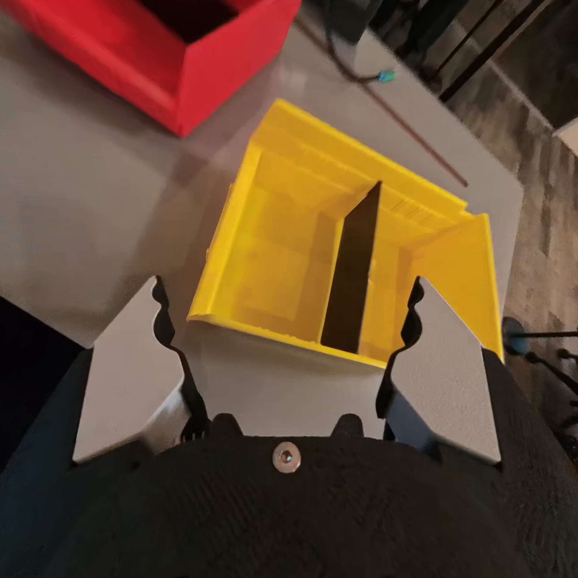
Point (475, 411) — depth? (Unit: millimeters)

Estimated at 62 mm.

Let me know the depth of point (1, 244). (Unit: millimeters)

Somewhere near 202 mm.

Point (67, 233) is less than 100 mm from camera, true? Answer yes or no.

no

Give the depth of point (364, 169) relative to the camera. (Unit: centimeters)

I'd say 26.6 cm.

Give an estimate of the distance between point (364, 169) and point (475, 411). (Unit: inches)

10.3 in or so.

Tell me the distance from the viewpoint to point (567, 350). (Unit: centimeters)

166.9 cm or so.

